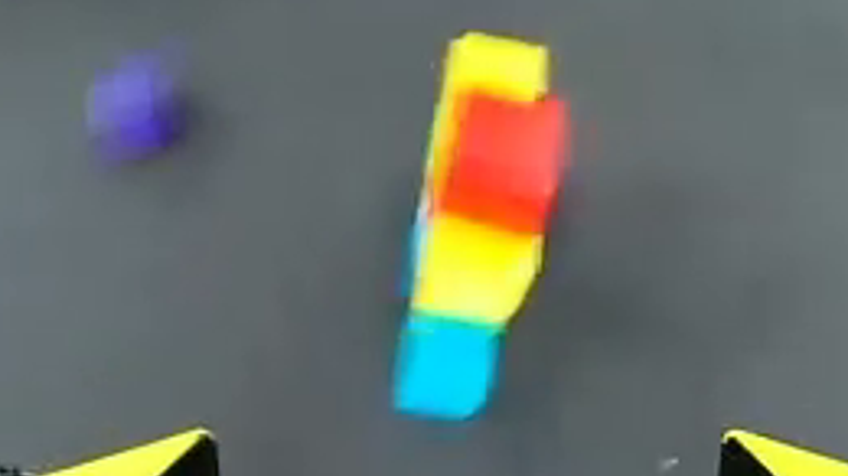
(1) Would you mind estimating how wide the red cube located at [507, 167] is?
A) 3.5 inches
B) 2.1 inches
C) 1.2 inches
D) 6.0 inches
Solution: C) 1.2 inches
(2) depth from camera for the purple cube located at [135, 102]
A) 10.6 inches
B) 18.4 inches
Solution: A) 10.6 inches
(3) Teleop here, how wide is the yellow cube located at [477, 275] so I can set the jaws?
A) 1.3 inches
B) 2.2 inches
C) 3.7 inches
Solution: A) 1.3 inches
(4) From this vantage point, how far off is the yellow cube located at [477, 275]?
A) 8.1 inches
B) 4.4 inches
Solution: A) 8.1 inches
(5) Camera distance of the red cube located at [507, 167]?
A) 7.4 inches
B) 3.4 inches
Solution: A) 7.4 inches
